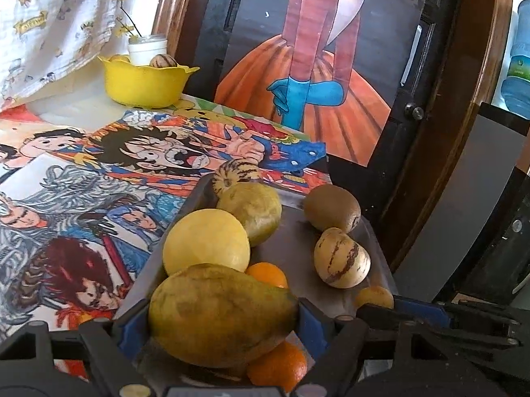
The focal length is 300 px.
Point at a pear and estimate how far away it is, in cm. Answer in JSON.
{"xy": [212, 315], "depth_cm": 11.5}
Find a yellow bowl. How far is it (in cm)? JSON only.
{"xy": [145, 87], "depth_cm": 52.2}
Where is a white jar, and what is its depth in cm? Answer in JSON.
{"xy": [143, 49], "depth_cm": 49.6}
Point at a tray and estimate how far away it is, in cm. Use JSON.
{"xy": [289, 248], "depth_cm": 27.5}
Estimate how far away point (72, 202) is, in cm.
24.5
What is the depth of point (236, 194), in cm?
23.7
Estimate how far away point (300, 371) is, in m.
0.134
